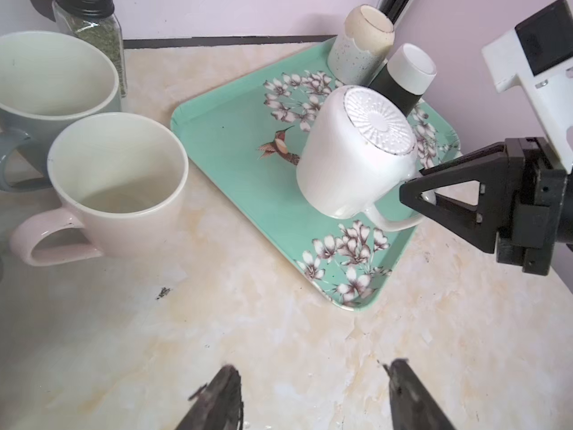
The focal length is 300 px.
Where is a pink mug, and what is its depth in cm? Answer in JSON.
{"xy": [116, 160], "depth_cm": 23.7}
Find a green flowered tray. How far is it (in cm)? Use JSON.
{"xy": [242, 129], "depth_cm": 38.9}
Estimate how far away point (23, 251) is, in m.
0.18
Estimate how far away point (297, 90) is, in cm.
47.0
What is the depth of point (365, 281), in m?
0.36
